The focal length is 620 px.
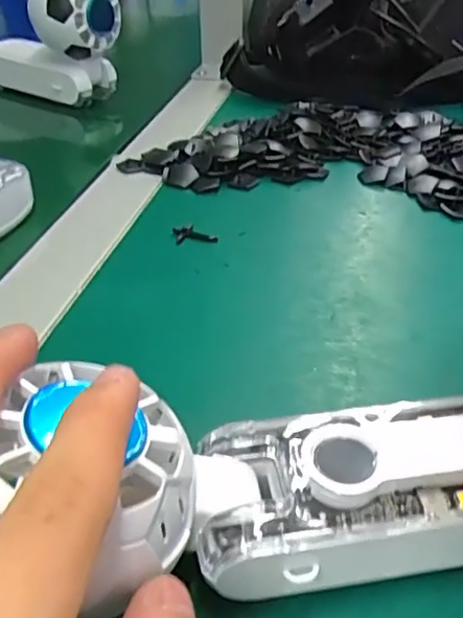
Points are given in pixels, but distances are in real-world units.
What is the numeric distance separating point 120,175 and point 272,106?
0.496ft

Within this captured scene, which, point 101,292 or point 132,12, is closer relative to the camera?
point 101,292

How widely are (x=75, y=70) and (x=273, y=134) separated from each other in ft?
0.582

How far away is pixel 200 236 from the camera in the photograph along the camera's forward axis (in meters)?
0.323

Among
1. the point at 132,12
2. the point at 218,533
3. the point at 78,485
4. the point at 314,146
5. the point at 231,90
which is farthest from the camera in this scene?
the point at 132,12

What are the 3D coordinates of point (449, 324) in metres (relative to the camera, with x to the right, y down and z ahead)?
(0.096, 0.007, 0.267)

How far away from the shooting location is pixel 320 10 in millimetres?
464

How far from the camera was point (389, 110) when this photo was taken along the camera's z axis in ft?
1.497

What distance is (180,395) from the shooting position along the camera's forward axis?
0.789 feet

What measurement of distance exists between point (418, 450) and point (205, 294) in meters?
0.142

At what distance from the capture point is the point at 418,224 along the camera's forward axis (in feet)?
1.111

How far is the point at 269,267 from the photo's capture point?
30.0 cm

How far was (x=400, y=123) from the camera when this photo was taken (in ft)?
1.398

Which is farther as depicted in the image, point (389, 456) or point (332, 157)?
point (332, 157)

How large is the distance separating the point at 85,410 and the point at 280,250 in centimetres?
19.6

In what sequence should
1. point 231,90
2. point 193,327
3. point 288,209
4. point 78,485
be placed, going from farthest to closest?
point 231,90 → point 288,209 → point 193,327 → point 78,485

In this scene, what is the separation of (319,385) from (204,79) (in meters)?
0.390

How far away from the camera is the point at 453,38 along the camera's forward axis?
476 millimetres

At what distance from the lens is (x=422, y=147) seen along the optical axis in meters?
0.396

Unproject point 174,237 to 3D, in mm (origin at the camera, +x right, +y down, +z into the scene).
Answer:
(-30, -37, 325)

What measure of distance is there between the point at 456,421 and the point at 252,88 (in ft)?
1.233

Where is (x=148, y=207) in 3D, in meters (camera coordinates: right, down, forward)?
(-0.047, -0.058, 0.357)

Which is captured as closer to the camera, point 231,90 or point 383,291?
point 383,291
